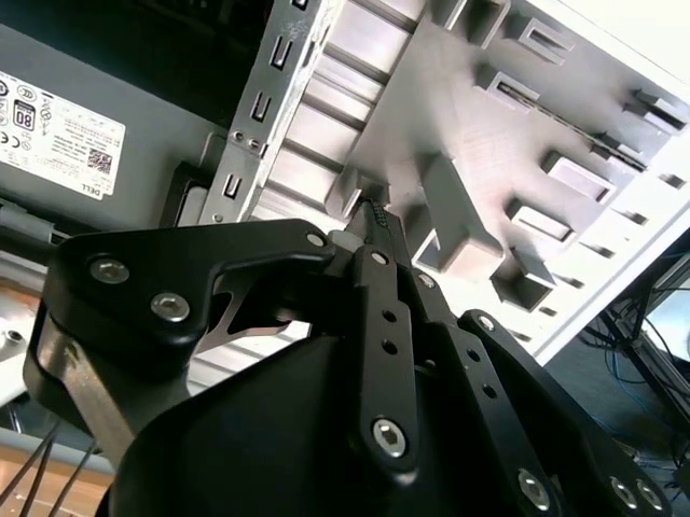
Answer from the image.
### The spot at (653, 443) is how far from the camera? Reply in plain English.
183 centimeters from the camera.

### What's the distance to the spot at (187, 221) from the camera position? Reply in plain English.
I'd estimate 20 centimeters.

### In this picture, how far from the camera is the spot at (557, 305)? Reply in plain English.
I'd estimate 43 centimeters.

